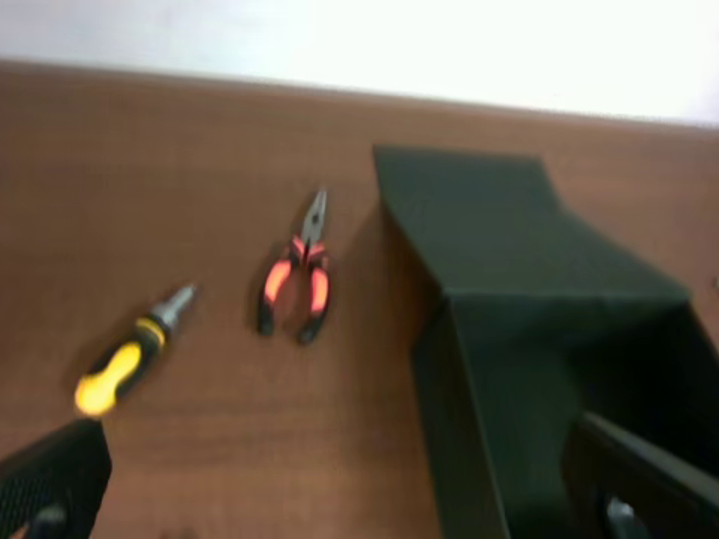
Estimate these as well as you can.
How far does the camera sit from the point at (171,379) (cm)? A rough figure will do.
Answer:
34 cm
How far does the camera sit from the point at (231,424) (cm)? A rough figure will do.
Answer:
33 cm
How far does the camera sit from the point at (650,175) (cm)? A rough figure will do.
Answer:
60 cm
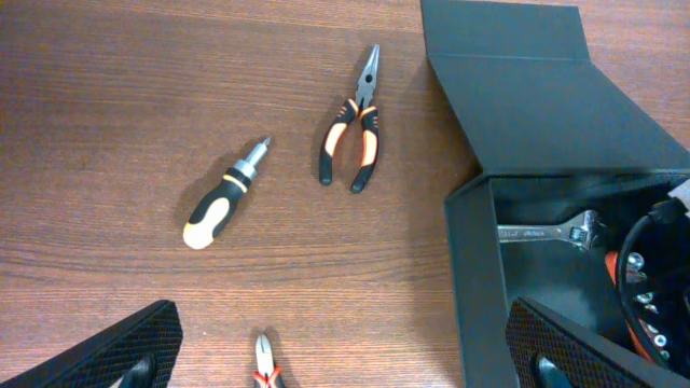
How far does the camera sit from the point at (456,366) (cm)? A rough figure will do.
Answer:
31 cm
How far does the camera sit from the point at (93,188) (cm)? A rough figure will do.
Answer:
31 cm
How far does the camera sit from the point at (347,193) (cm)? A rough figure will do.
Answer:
34 cm
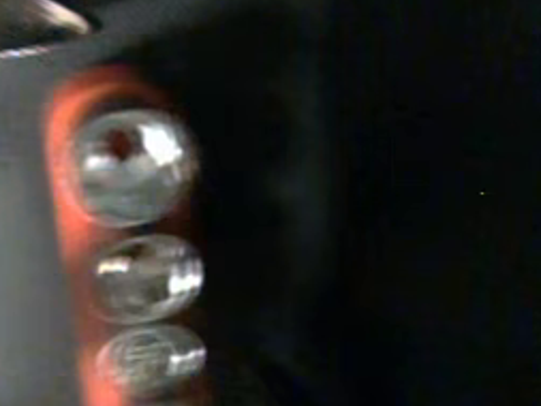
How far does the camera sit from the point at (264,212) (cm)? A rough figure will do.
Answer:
12 cm
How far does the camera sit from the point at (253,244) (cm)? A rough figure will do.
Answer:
13 cm
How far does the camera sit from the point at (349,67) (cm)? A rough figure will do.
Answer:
12 cm
